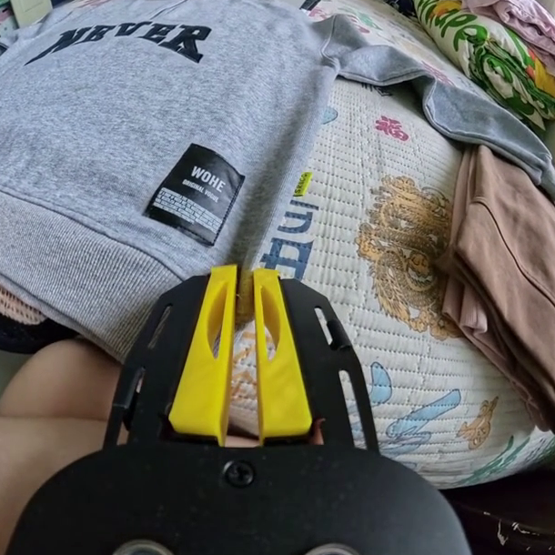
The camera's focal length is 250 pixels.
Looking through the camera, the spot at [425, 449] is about 26.4 cm away.
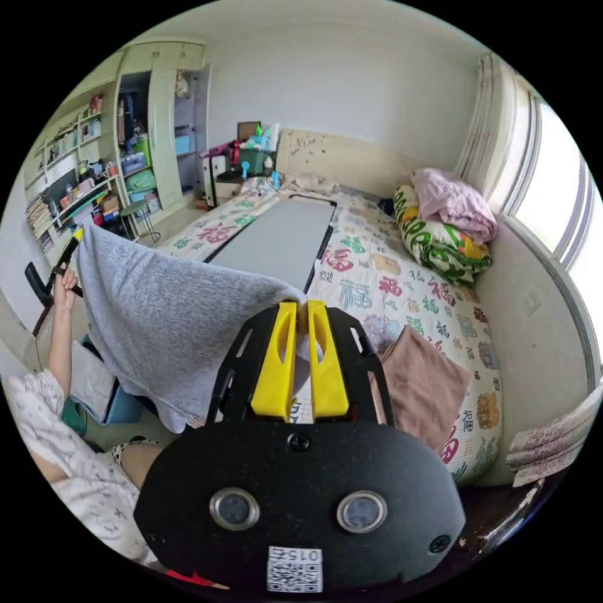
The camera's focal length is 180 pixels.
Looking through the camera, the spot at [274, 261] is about 102.4 cm away.
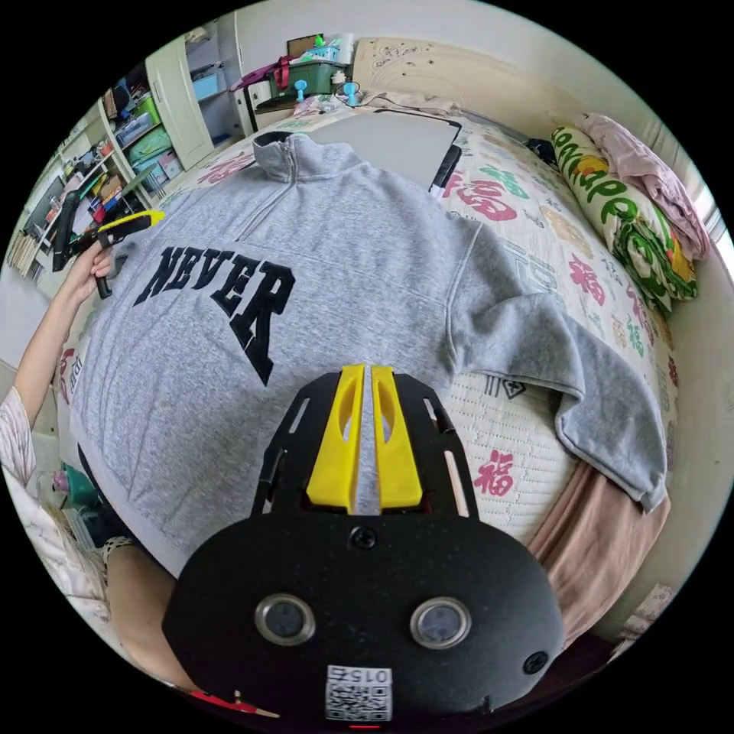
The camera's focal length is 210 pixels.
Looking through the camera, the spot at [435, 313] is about 30.7 cm away.
